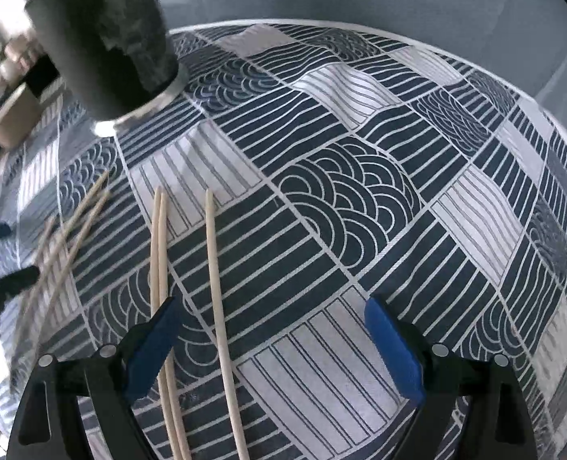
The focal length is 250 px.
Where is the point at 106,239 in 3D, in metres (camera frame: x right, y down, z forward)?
(-0.118, 0.006, 0.136)

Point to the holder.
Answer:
[105,40]

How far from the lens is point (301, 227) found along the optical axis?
0.445ft

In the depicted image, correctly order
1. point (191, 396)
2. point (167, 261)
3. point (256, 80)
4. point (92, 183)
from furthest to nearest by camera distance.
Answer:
point (256, 80), point (92, 183), point (167, 261), point (191, 396)

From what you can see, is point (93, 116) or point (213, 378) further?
point (93, 116)

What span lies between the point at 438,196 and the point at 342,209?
7.1 cm

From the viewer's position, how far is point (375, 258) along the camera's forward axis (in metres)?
0.13

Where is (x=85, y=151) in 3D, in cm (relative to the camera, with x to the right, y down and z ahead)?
(-18.7, -7.6, 17.3)

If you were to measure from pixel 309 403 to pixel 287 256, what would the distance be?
0.08 meters

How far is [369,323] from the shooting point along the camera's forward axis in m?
0.11

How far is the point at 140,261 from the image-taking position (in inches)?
5.12

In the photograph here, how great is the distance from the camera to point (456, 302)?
0.378 ft

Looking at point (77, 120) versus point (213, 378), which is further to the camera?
point (77, 120)

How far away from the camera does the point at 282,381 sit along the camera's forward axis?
0.10 meters

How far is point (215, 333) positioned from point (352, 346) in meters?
0.07

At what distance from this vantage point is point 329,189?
0.14 meters

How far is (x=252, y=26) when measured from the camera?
0.815ft

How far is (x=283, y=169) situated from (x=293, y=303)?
80mm
